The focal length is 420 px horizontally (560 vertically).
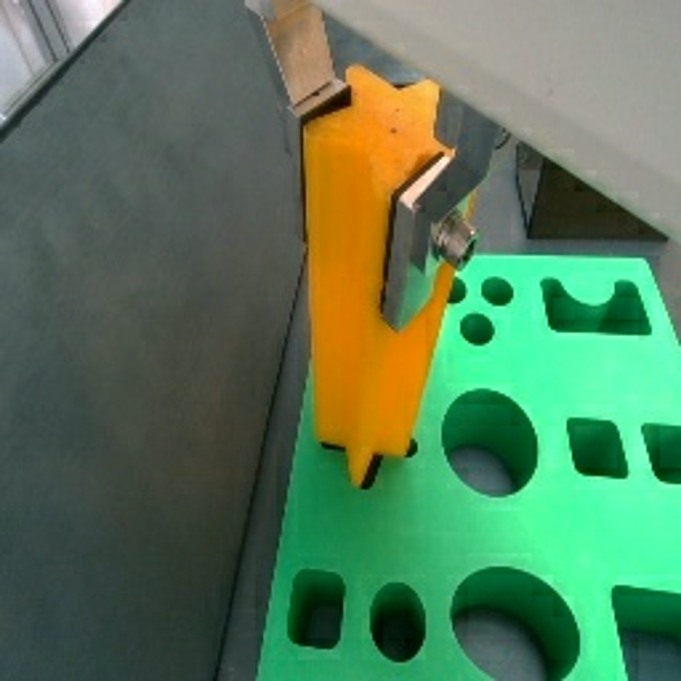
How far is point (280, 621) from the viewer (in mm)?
203

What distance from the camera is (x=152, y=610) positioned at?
22.3 centimetres

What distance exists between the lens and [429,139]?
0.399 ft

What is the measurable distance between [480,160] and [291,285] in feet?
0.901

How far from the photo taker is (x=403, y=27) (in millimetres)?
80

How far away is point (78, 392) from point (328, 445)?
14.1cm

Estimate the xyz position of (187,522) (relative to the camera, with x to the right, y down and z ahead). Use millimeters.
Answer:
(-87, 81, 250)

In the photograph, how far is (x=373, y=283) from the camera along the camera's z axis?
0.143 meters

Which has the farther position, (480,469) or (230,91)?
(230,91)

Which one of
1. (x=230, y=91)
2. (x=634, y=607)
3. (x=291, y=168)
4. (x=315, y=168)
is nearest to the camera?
(x=315, y=168)

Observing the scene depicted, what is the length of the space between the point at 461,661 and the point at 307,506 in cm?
9.4

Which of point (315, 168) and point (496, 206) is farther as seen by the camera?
point (496, 206)

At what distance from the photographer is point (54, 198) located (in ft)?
0.824

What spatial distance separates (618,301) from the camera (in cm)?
29.3

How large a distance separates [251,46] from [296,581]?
0.401 metres

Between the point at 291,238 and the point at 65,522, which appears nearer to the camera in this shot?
the point at 65,522

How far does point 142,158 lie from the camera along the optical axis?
0.997 ft

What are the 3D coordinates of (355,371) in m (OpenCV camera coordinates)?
(0.009, 0.008, 0.169)

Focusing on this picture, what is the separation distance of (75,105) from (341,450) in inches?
9.80

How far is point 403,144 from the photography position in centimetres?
12.0

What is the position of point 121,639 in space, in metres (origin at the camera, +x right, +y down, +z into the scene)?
(-0.107, 0.113, 0.209)

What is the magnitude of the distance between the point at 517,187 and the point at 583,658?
1.119 feet

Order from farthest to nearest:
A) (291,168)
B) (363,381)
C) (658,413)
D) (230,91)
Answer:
(291,168) > (230,91) > (658,413) > (363,381)
